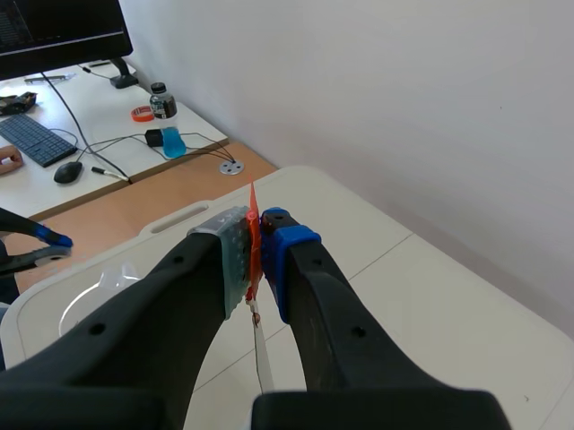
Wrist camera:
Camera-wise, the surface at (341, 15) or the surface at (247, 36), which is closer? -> the surface at (341, 15)
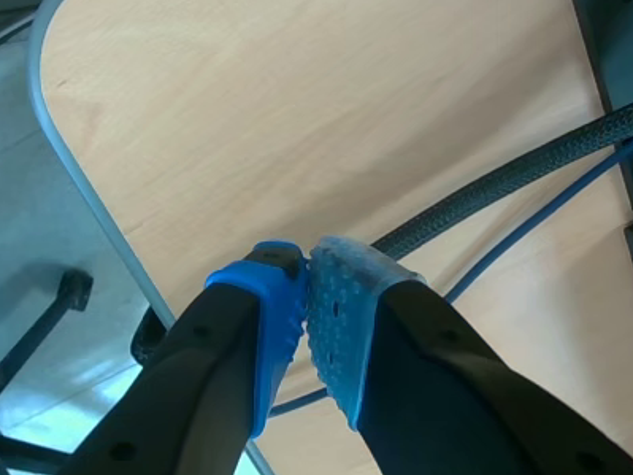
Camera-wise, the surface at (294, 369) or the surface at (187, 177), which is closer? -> the surface at (187, 177)
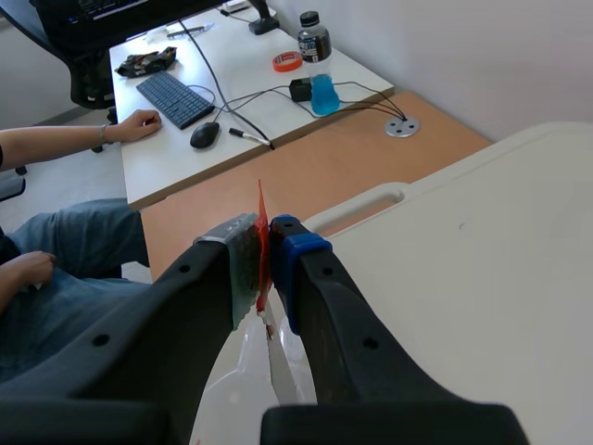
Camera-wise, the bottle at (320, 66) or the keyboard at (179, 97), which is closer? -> the bottle
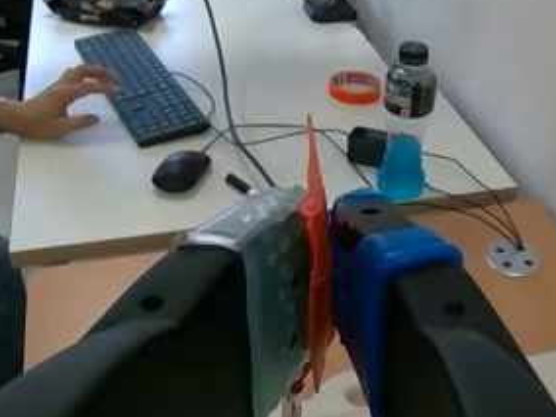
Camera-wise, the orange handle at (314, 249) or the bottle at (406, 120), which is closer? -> the orange handle
